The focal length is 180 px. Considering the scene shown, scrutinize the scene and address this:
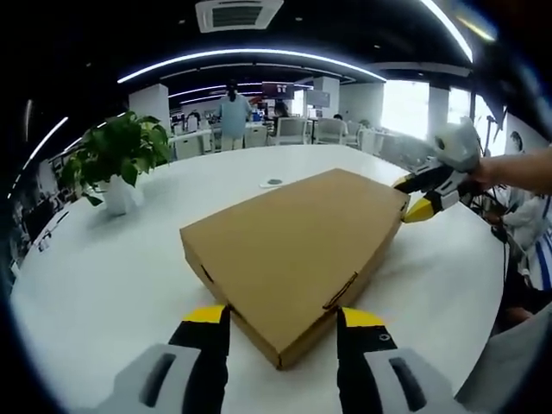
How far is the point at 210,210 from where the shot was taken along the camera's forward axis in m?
0.39

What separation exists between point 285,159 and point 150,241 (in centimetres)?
59.4

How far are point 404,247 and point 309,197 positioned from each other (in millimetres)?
217

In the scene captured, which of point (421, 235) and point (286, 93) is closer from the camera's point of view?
point (421, 235)

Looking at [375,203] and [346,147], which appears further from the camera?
[346,147]

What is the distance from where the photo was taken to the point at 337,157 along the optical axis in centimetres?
79.8

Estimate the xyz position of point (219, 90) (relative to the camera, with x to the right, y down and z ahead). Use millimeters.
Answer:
(-2306, -4770, 4861)

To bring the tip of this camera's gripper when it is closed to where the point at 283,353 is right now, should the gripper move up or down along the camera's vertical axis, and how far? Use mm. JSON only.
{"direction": "down", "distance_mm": 20}

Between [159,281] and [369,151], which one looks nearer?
[159,281]

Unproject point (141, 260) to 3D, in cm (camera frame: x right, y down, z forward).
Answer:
(-25.8, 6.3, 24.8)

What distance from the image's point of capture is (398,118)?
134.59 inches

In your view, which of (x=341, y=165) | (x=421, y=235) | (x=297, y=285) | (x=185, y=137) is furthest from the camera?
(x=185, y=137)

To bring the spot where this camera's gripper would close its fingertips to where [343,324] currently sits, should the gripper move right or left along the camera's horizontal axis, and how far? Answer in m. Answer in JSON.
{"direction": "right", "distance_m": 0.036}

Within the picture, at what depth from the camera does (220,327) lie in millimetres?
82

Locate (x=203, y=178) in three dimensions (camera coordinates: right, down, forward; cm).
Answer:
(-27.4, -15.7, 56.4)

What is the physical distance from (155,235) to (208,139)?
3.17 meters

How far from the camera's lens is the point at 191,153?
2.58m

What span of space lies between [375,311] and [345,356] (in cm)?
15.3

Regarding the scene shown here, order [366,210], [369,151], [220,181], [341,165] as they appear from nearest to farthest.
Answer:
[366,210] < [220,181] < [341,165] < [369,151]

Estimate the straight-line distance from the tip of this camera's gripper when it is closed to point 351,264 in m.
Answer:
0.06

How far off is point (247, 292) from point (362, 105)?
6057mm

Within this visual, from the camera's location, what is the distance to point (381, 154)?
385.1 cm

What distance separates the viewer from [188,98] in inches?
181.30

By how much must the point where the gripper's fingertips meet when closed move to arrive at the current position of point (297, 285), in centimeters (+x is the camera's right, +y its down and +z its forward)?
(1.1, -1.2, -1.2)

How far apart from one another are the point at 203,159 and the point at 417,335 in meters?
0.98

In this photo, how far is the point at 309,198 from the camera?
204 millimetres

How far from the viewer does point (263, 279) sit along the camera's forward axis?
116 mm
